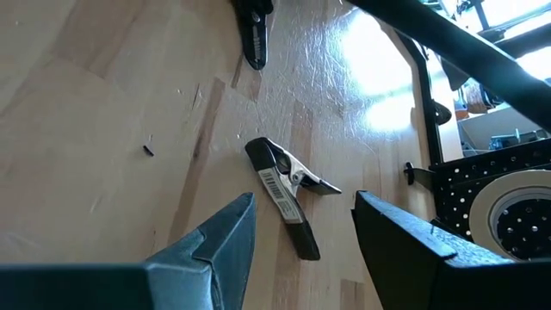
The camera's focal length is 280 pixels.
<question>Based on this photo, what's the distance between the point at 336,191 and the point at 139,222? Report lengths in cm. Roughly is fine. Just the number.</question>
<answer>17</answer>
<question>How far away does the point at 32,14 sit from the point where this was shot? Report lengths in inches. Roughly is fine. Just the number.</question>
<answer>5</answer>
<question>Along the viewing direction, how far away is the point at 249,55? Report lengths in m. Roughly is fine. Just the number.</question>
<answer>0.24</answer>
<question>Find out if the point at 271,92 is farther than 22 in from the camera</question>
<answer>No</answer>
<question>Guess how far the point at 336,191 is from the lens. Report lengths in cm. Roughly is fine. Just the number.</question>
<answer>26</answer>
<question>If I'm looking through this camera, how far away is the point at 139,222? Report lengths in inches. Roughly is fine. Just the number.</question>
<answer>6</answer>
